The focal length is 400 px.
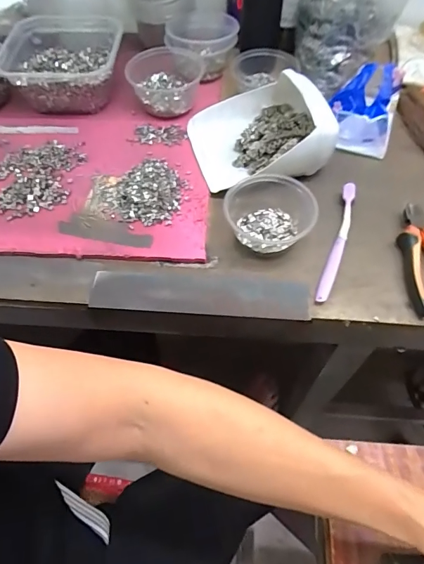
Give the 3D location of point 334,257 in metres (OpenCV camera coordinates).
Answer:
(0.146, -0.029, 0.478)

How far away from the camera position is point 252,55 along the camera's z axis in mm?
641

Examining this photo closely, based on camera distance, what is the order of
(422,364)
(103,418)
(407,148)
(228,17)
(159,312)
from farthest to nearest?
1. (422,364)
2. (228,17)
3. (407,148)
4. (159,312)
5. (103,418)

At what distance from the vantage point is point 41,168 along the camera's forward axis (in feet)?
1.808

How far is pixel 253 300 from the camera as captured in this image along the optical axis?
1.453 feet

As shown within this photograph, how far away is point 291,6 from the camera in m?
0.663

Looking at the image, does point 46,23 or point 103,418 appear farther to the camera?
point 46,23

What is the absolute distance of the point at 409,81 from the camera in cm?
65.3

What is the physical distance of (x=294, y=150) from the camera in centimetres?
49.9

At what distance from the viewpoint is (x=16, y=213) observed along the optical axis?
513 millimetres

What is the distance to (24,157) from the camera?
0.564m

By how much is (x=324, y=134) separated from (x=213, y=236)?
186mm

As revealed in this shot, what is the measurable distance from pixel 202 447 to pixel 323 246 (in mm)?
292

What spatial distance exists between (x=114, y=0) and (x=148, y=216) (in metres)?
0.404

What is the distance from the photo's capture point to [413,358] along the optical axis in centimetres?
116.9

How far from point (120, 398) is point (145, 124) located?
45.2 cm

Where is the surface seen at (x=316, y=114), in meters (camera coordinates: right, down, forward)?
(0.130, -0.209, 0.499)

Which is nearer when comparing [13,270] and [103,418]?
[103,418]

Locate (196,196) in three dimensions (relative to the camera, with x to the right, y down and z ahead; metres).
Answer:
(-0.021, -0.113, 0.528)

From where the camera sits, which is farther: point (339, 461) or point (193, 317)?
point (193, 317)

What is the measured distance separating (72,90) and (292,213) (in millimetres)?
367

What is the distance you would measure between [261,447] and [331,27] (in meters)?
0.608

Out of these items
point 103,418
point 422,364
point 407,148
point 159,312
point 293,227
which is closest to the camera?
point 103,418
